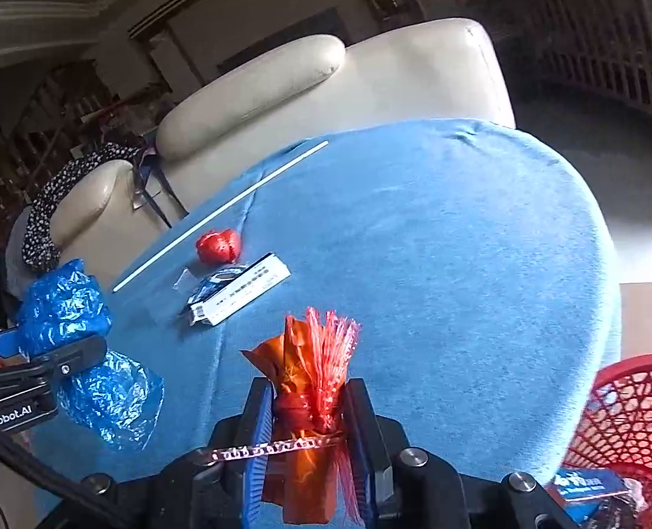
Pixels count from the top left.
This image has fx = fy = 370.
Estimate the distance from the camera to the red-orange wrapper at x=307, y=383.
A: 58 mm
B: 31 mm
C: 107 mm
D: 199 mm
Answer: C: 107 mm
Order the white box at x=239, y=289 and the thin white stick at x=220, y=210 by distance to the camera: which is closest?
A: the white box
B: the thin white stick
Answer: A: the white box
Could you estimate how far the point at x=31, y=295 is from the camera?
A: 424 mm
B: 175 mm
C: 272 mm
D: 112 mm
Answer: B: 175 mm
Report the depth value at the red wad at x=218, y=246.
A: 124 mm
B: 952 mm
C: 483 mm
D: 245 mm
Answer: C: 483 mm
